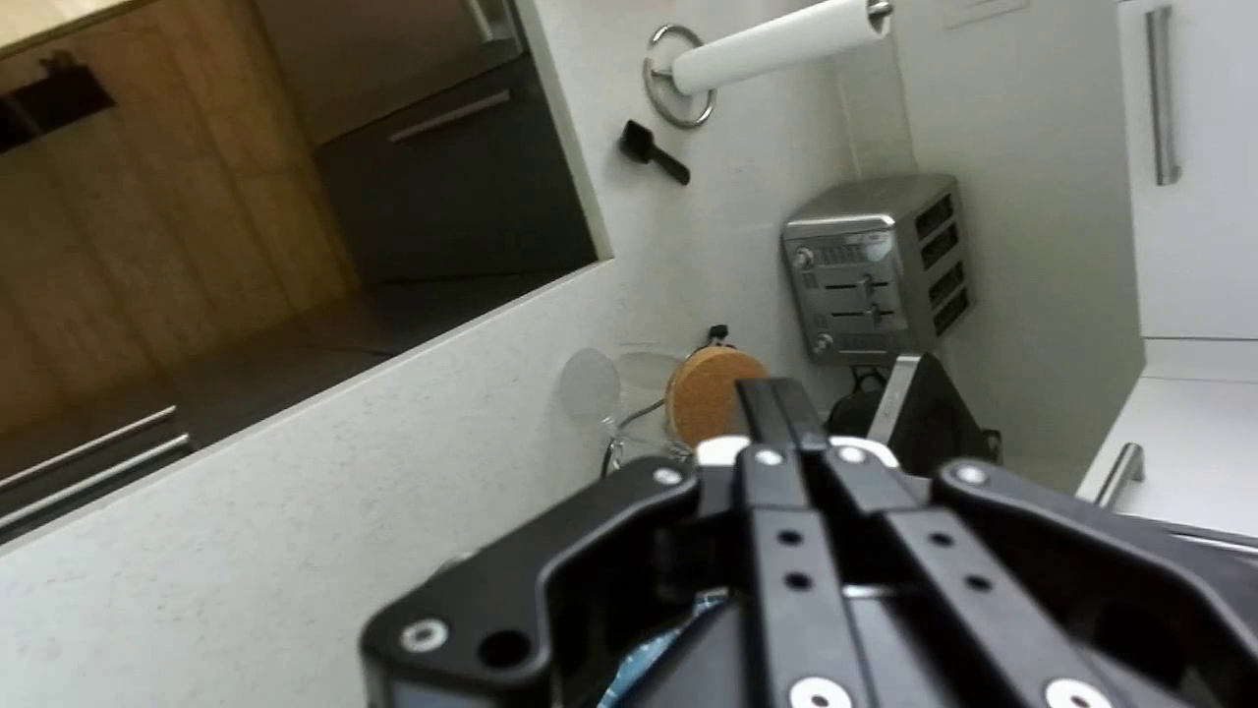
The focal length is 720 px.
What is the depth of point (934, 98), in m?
1.14
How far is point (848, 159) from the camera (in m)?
1.26
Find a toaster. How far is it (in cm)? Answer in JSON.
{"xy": [870, 265], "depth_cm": 105.0}
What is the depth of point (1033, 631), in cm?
8.0
